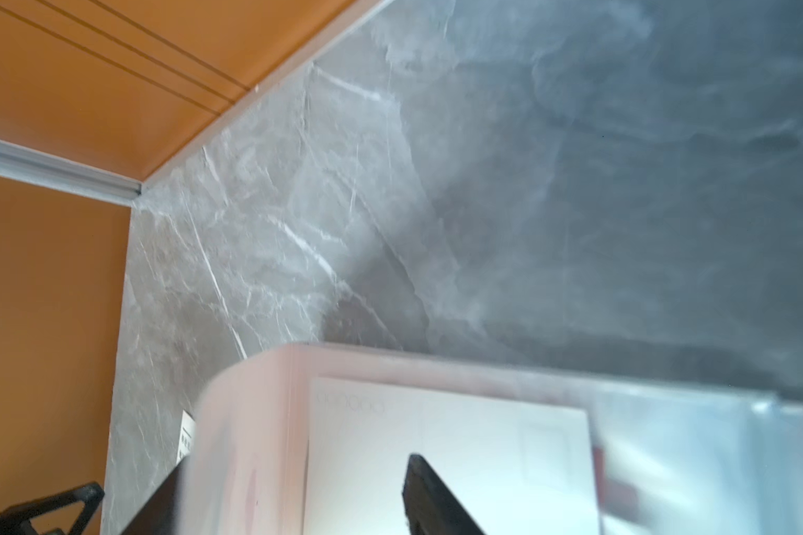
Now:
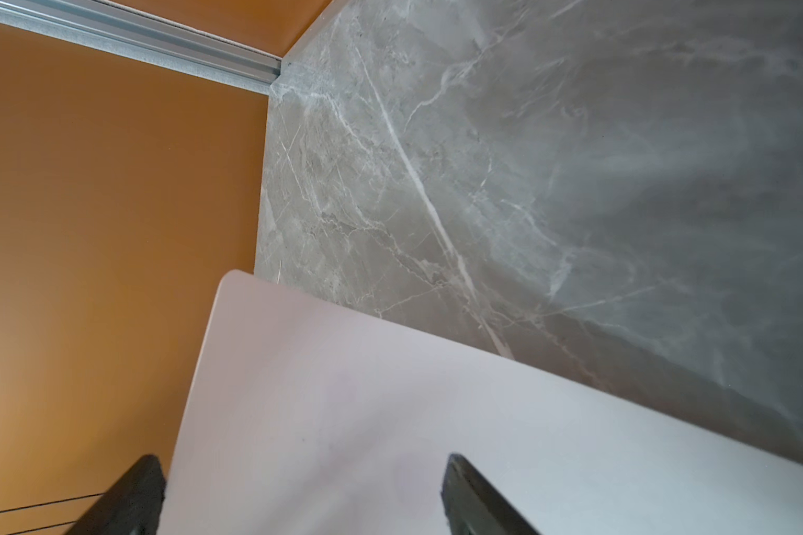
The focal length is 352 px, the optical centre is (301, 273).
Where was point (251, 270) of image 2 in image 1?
[117, 338]
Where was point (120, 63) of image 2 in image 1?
[2, 181]
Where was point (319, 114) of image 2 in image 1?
[163, 225]
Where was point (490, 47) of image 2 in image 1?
[229, 205]
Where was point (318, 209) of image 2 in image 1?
[163, 285]
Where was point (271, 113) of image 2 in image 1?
[133, 220]
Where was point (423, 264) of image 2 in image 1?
[211, 306]
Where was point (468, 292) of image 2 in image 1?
[226, 314]
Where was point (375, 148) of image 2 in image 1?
[191, 247]
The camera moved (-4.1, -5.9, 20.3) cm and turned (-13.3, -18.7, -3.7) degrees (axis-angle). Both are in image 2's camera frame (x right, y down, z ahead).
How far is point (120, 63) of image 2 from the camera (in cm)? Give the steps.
In image 1: (2, 181)
Lens distortion: small, but non-square pixels can throw off triangulation
Depth ~ 47.4 cm
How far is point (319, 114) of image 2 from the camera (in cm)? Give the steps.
In image 1: (163, 225)
Lens distortion: small, but non-square pixels can throw off triangulation
Depth ~ 35.7 cm
